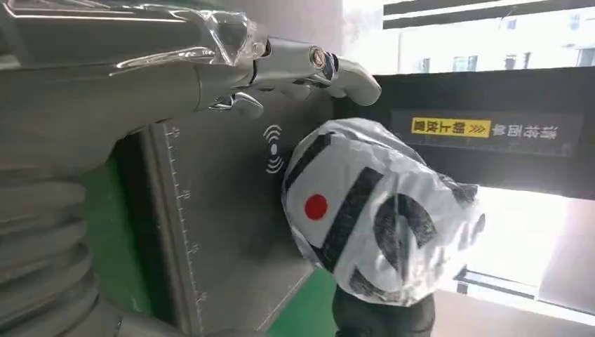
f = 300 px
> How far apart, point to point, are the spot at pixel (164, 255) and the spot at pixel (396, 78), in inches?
Around 12.8in.
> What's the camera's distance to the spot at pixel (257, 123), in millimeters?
That's 318mm.
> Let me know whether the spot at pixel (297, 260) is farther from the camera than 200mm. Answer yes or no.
Yes.
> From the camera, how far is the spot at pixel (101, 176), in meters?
Close to 0.211m.
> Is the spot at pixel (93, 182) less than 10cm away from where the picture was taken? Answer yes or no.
No.
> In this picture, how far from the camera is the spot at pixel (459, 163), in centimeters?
Estimated at 36.4cm.
